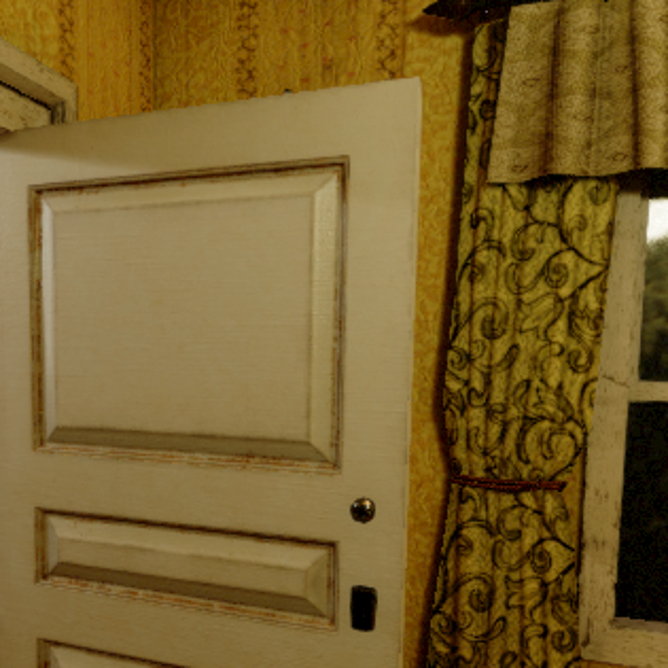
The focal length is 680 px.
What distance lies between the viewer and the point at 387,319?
1502 mm

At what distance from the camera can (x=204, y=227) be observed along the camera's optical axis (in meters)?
1.59

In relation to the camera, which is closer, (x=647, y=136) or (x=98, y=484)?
(x=98, y=484)

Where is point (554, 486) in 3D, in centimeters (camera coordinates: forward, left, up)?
(217, -65, -48)

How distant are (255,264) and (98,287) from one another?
1.37 ft

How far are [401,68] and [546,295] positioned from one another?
88 cm

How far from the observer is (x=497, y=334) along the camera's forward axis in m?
2.17

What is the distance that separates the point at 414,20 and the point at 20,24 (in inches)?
48.5

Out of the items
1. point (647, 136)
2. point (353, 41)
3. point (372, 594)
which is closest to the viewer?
point (372, 594)

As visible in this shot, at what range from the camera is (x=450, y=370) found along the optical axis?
87.7 inches

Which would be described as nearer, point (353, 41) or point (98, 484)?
point (98, 484)

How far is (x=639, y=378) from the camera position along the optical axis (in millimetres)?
2300

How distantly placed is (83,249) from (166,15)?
1.30 meters

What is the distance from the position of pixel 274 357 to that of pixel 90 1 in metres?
1.39

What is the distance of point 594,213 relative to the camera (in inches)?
84.0

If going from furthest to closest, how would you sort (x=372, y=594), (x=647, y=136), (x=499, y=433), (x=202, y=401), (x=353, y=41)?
(x=353, y=41)
(x=499, y=433)
(x=647, y=136)
(x=202, y=401)
(x=372, y=594)

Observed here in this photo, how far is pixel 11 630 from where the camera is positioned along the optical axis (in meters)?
1.69

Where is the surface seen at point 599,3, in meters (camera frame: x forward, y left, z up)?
(2.11, -0.69, 0.88)

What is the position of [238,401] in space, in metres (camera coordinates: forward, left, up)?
(1.57, 0.23, -0.16)

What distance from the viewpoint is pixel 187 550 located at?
62.6 inches

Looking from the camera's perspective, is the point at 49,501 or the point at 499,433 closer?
the point at 49,501

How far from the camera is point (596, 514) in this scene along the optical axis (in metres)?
2.20

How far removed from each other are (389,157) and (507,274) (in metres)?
0.80
